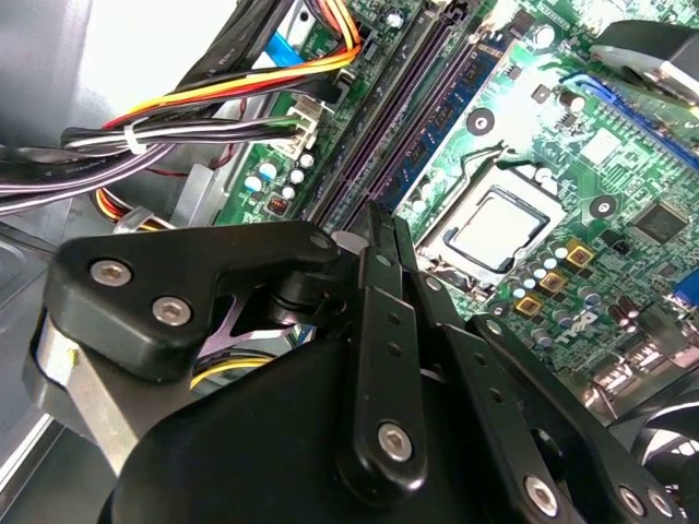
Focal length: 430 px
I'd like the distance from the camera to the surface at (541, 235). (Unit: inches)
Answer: Roughly 8.2 in from the viewpoint.
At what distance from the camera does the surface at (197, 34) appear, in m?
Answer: The depth is 0.188 m.
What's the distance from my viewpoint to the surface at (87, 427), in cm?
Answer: It's 7.4 cm away.
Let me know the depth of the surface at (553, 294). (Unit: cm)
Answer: About 23.3 cm.
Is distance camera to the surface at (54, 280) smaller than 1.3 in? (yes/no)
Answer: no
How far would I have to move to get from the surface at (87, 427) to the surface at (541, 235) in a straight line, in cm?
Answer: Just about 19.7 cm.
